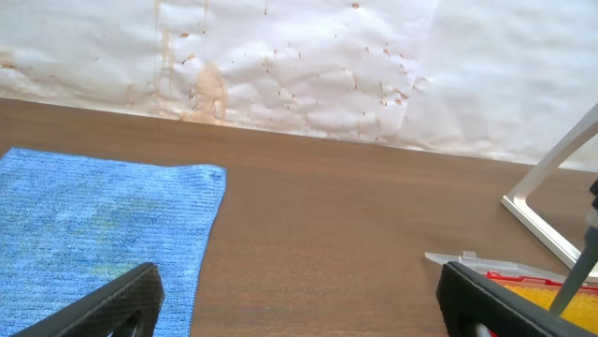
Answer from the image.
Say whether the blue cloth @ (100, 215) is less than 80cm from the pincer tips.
yep
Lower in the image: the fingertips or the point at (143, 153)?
the fingertips
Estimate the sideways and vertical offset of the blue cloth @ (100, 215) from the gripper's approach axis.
left by 22.5cm; down by 12.0cm
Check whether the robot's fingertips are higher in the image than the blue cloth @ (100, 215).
nope
